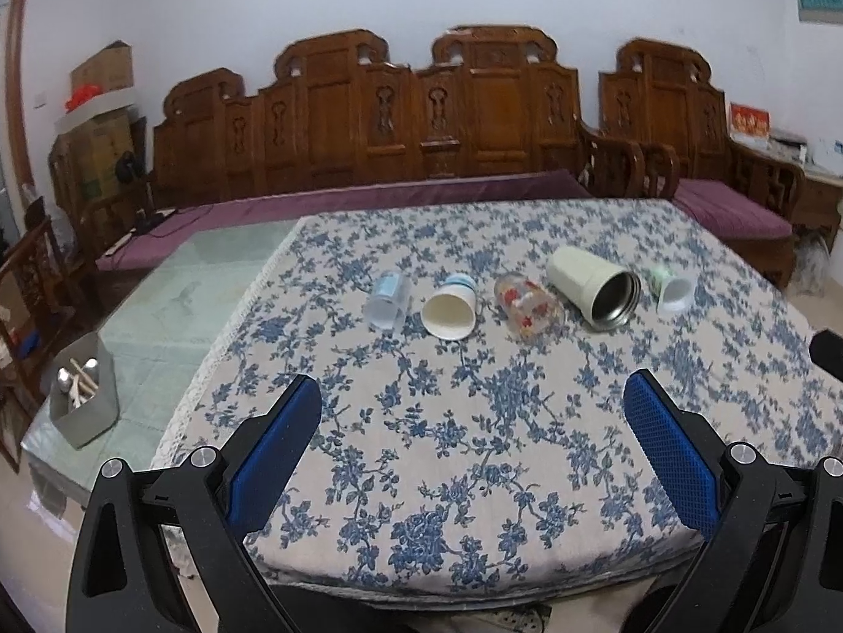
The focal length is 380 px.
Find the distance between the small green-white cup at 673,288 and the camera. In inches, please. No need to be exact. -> It's about 20 in away.
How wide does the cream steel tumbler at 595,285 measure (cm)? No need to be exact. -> Probably around 8 cm.
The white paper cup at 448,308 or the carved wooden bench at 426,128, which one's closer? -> The white paper cup is nearer the lens.
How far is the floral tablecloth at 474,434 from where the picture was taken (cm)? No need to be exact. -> I'd estimate 36 cm.
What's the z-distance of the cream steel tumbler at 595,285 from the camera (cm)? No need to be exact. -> Approximately 47 cm.
